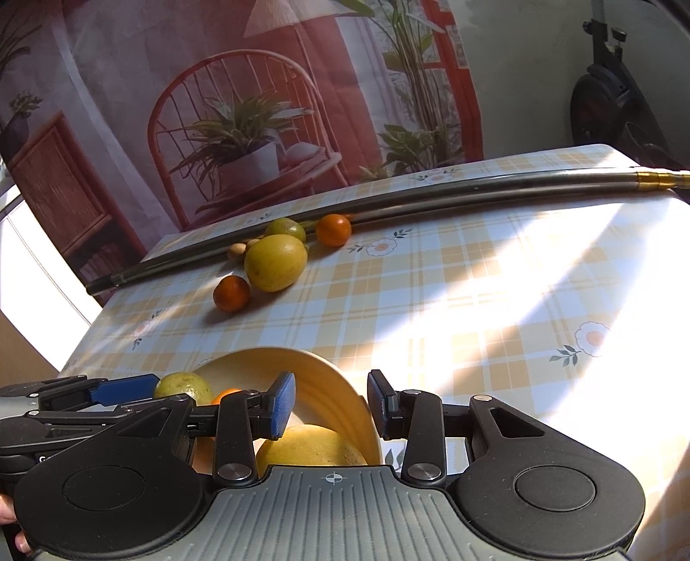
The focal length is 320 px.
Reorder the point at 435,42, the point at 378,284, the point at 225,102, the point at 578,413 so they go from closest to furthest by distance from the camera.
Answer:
the point at 578,413
the point at 378,284
the point at 225,102
the point at 435,42

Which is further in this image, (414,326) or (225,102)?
(225,102)

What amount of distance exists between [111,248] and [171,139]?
29.3cm

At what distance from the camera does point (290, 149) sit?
27.35 inches

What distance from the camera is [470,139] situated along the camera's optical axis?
2.769 feet

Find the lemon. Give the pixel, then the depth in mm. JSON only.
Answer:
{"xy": [311, 444], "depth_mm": 121}

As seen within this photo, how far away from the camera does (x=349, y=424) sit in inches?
7.14

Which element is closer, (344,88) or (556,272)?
(556,272)

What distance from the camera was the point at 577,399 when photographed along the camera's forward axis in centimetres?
14.3

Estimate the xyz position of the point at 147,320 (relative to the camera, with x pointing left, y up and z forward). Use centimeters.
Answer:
(25.0, -2.6, 38.9)

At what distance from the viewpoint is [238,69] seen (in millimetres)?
545

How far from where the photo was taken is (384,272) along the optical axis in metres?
0.29

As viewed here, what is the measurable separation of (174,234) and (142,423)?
2.207 feet

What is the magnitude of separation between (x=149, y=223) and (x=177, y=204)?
7.9 centimetres

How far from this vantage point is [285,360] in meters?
0.22

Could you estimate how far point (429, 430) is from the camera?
7.3cm

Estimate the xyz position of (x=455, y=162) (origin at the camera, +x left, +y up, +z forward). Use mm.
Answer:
(-378, 420, 865)

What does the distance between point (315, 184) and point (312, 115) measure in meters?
0.18
